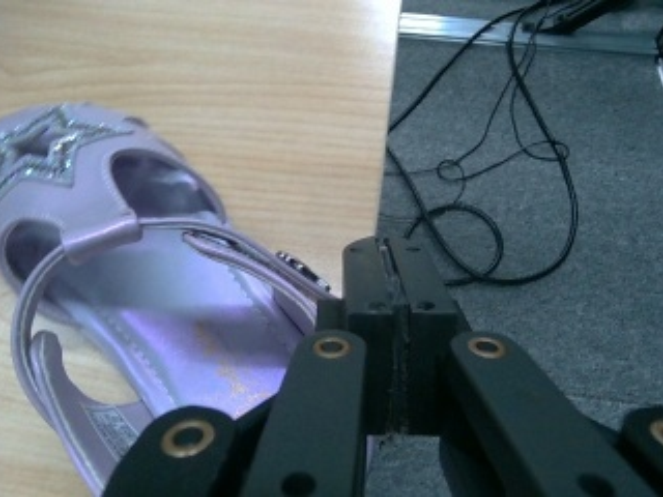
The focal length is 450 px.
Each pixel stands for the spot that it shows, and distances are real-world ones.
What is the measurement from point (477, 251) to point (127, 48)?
755 mm

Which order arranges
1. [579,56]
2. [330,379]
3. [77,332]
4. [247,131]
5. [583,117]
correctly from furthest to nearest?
[579,56] > [583,117] > [247,131] > [77,332] > [330,379]

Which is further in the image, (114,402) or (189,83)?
(189,83)

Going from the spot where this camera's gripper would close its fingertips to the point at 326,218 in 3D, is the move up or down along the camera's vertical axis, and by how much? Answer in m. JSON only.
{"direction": "up", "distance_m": 0.020}

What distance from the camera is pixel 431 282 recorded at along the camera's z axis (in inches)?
3.56

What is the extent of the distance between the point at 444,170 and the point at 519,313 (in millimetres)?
340

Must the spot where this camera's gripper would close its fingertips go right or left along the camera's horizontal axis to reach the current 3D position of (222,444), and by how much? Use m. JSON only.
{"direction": "left", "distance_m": 0.025}

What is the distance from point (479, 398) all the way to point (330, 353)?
0.024 m

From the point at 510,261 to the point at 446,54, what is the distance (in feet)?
1.971

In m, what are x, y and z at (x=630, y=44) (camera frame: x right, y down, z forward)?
(0.776, -0.529, 1.138)

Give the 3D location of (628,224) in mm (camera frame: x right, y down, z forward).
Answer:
(597, -48, 883)

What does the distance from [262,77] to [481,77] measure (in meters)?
1.027

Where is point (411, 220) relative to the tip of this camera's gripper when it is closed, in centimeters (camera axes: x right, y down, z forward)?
(15.1, -6.5, 79.9)

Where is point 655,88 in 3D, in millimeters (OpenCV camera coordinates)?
(788, -390, 1065)

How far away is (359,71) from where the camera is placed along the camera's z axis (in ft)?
0.717

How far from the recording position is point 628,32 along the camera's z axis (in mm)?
1161

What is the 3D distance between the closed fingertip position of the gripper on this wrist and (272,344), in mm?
43

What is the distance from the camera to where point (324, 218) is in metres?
0.178

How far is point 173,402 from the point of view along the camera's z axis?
0.428 ft

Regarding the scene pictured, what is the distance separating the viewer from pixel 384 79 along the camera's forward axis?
0.215 metres

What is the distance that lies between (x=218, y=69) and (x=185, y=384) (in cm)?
15.8

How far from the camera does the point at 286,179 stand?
0.617 ft

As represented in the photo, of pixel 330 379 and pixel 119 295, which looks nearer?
pixel 330 379

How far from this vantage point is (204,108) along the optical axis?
0.210 meters

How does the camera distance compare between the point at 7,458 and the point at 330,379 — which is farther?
the point at 7,458

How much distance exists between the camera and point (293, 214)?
17.9 cm

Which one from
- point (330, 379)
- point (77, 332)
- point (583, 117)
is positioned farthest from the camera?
point (583, 117)
